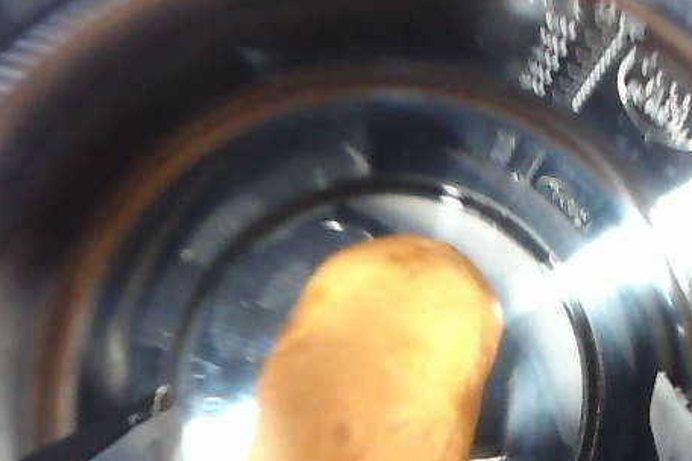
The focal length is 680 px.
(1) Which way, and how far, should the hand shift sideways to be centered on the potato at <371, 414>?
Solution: 0.4 inches left
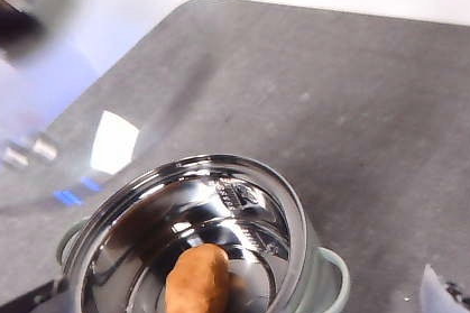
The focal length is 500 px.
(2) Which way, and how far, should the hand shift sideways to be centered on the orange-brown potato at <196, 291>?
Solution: 1.9 inches left
